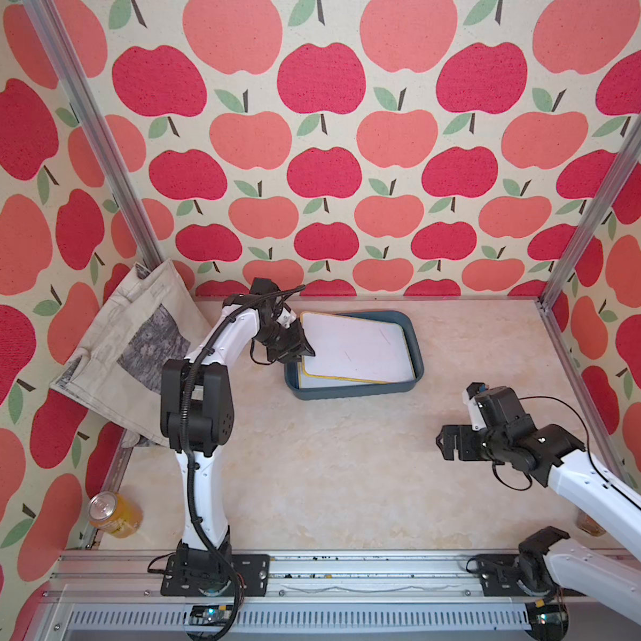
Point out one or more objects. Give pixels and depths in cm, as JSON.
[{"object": "beige printed tote bag", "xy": [159, 325], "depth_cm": 90.6}, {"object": "orange drink can", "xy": [122, 516], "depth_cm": 74.1}]
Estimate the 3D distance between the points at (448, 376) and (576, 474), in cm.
53.4
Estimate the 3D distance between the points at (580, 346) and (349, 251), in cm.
71.7
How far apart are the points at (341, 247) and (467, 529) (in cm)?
78.1
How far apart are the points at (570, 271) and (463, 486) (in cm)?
72.2
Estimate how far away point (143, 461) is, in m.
0.908
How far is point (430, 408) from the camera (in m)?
0.991
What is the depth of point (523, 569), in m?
0.681
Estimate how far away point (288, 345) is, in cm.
87.0
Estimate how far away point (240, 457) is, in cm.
92.6
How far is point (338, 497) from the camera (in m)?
0.853
